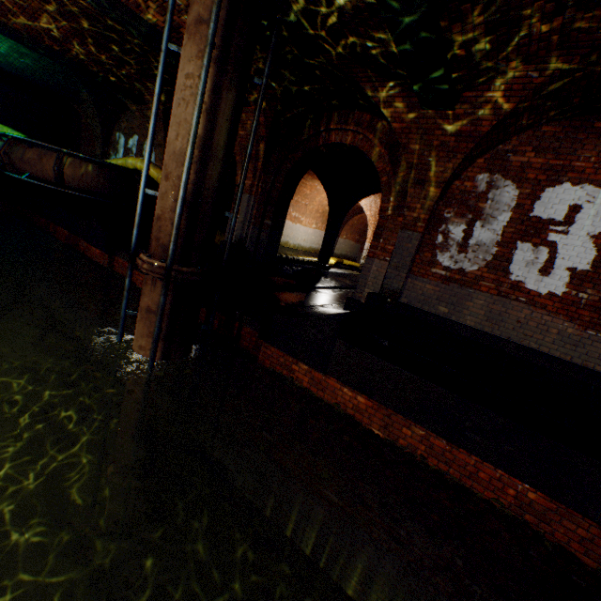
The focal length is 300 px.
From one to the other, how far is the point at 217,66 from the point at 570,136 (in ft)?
19.7

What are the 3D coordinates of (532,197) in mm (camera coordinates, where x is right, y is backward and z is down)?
(4293, -5551, -1899)

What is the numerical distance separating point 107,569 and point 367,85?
10.1 m

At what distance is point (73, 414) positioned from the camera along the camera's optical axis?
8445 mm

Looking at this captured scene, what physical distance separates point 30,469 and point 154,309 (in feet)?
18.4

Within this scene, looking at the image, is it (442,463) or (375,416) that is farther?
(375,416)

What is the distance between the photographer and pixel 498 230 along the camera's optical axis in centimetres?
586

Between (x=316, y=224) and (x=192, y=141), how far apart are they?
17532 millimetres

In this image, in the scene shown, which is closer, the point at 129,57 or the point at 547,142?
the point at 547,142

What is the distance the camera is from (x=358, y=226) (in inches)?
1025

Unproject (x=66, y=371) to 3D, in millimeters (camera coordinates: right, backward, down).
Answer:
(-7699, -9875, 2330)

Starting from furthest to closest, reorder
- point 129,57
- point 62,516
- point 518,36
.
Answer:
point 129,57, point 62,516, point 518,36

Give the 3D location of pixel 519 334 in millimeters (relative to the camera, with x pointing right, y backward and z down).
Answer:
(4173, -5719, 652)

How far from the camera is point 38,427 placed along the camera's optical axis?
7.88 meters

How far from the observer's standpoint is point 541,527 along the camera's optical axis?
383cm

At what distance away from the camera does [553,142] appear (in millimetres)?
5367

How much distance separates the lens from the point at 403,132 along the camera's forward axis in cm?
602

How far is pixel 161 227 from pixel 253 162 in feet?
16.5

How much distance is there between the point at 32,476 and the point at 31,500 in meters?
0.65

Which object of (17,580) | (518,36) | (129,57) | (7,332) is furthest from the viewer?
(7,332)

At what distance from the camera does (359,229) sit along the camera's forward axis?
26.6m

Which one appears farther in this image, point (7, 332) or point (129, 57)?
point (7, 332)

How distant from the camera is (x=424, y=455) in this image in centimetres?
458
